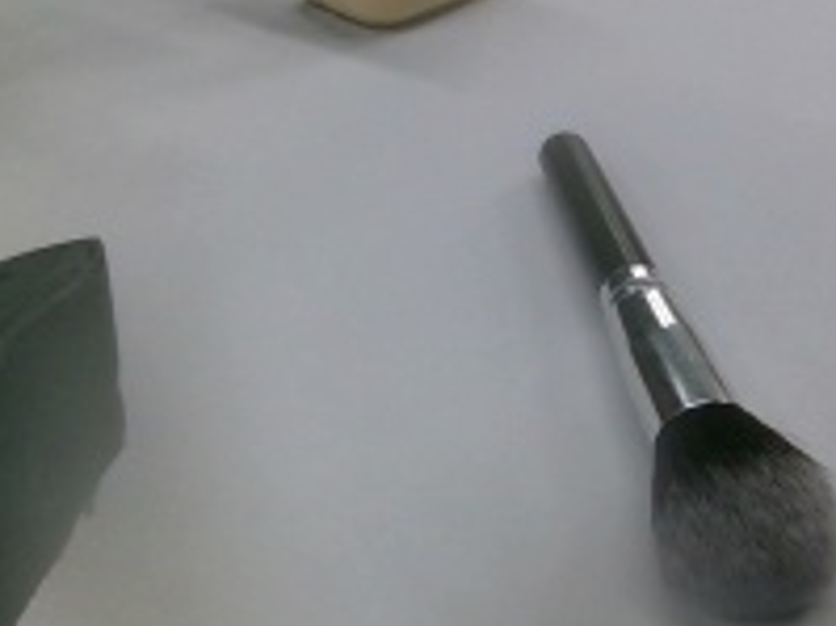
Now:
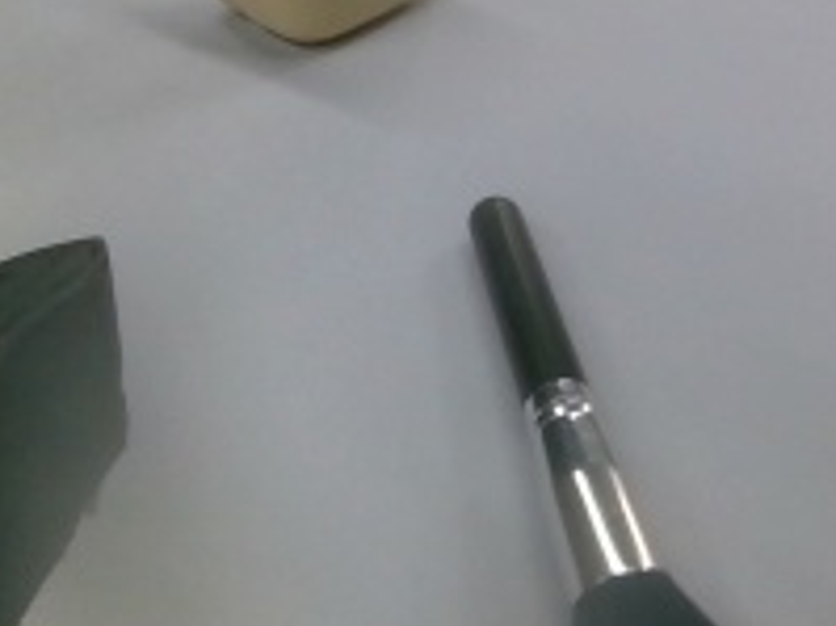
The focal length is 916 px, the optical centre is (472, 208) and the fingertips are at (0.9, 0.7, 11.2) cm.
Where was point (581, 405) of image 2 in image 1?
[654, 287]
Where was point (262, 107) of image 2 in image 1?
[336, 75]
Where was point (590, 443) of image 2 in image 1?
[663, 311]
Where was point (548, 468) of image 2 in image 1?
[624, 335]
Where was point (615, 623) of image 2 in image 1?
[694, 438]
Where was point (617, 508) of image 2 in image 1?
[692, 357]
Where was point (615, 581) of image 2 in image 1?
[692, 412]
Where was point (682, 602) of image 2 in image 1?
[756, 425]
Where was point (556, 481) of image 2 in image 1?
[633, 343]
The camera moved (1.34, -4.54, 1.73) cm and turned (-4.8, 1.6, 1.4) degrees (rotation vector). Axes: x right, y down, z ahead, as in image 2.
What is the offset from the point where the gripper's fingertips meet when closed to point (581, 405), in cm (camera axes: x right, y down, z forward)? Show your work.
Same point in image 1: (654, 287)
Lens distortion: small
Corrected for the turn = (654, 287) rotated by (4.8, -1.6, -1.4) degrees = (628, 206)
Parallax in y = 206 - 405 = -199 px
Pixels from centre = 206 - 208 = -2 px
Depth = (focal length × move down - pixels from centre × move ahead) / parallax = (916 × (-4.54) - (-2) × 1.73) / (-199) = (-4158.64 - (-3.46)) / (-199) = -4155.18 / (-199) = 20.9 cm
Right of the camera = (x - centre x) × depth / focal length = (581 - 472) × 20.9 / 916 = 2.5 cm
Down from the camera = (y - centre y) × depth / focal length = (405 - 208) × 20.9 / 916 = 4.5 cm
From the fingertips = (right, down, depth) - fingertips = (2.5, 4.5, 20.9) - (0.9, 0.7, 11.2) = (1.6, 3.8, 9.7) cm
Would the fingertips close on that exact spot? no
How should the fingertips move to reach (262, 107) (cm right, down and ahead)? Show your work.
Same point in image 1: (336, 75)
Lens distortion: small
Corrected for the turn = (336, 75) rotated by (4.8, -1.6, -1.4) degrees = (303, -2)
Parallax in y = -2 - 107 = -109 px
Pixels from centre = -2 - 208 = -210 px
Depth = (focal length × move down - pixels from centre × move ahead) / parallax = (916 × (-4.54) - (-210) × 1.73) / (-109) = (-4158.64 - (-363.3)) / (-109) = -3795.34 / (-109) = 34.8 cm
Right of the camera = (x - centre x) × depth / focal length = (262 - 472) × 34.8 / 916 = -8.0 cm
Down from the camera = (y - centre y) × depth / focal length = (107 - 208) × 34.8 / 916 = -3.8 cm
From the fingertips = (right, down, depth) - fingertips = (-8.0, -3.8, 34.8) - (0.9, 0.7, 11.2) = (-8.9, -4.5, 23.6) cm
Would the fingertips close on that exact spot? no
